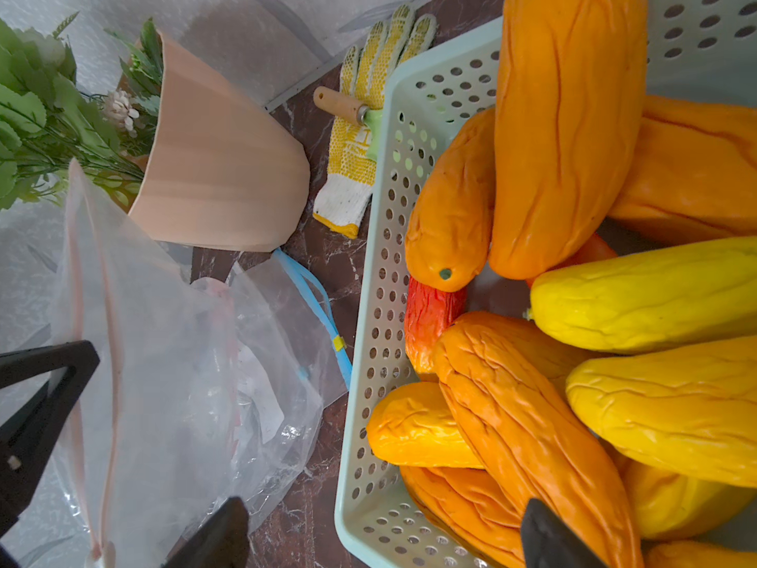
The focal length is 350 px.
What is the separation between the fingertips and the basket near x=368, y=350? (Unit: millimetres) 178 millimetres
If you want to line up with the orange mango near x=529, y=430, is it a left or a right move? Right
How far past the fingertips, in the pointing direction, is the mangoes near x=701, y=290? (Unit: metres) 0.074 metres
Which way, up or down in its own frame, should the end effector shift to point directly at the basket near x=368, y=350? Down
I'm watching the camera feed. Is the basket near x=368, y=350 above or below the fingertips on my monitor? Above
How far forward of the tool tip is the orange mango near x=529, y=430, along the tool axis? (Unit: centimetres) 6.8 centimetres
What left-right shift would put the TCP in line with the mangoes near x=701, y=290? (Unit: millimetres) 135 millimetres to the right
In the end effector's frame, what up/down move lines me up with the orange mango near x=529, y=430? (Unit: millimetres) 38 millimetres down
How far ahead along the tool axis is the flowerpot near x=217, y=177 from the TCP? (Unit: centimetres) 30.8 centimetres
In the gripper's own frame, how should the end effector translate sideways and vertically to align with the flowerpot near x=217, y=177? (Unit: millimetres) 168 millimetres to the left and 45 millimetres up
